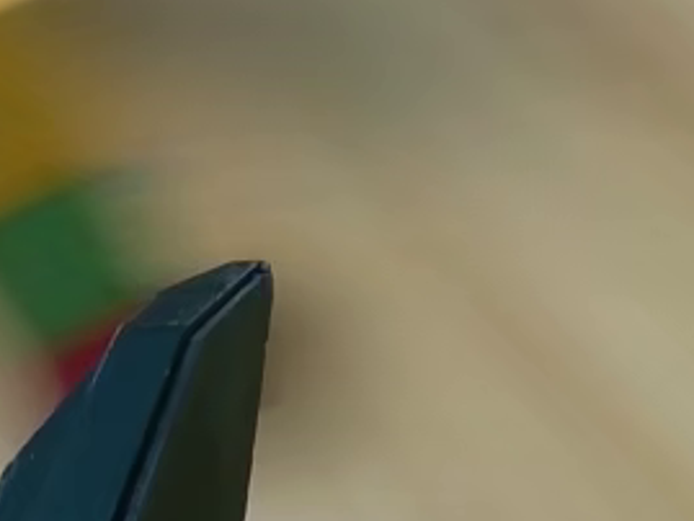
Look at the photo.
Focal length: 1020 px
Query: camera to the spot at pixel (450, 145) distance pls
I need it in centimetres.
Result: The spot at pixel (450, 145) is at a depth of 29.9 centimeters.
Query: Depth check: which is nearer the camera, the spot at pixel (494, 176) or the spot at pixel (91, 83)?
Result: The spot at pixel (494, 176) and the spot at pixel (91, 83) differ in depth, and the closer of them is the spot at pixel (494, 176).
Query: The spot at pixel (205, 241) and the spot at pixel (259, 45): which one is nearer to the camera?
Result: Of the spot at pixel (205, 241) and the spot at pixel (259, 45), the shallower in depth is the spot at pixel (205, 241).
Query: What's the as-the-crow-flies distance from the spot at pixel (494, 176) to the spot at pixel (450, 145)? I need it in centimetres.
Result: A straight line from the spot at pixel (494, 176) to the spot at pixel (450, 145) would be 1.9 centimeters long.
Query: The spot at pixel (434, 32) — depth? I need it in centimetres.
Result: The distance from the camera to the spot at pixel (434, 32) is 33.6 centimeters.
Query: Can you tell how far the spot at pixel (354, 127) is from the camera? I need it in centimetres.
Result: The camera's distance to the spot at pixel (354, 127) comes out to 31.0 centimeters.
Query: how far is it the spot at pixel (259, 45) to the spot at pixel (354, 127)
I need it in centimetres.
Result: The distance separating the spot at pixel (259, 45) and the spot at pixel (354, 127) is roughly 5.5 centimeters.
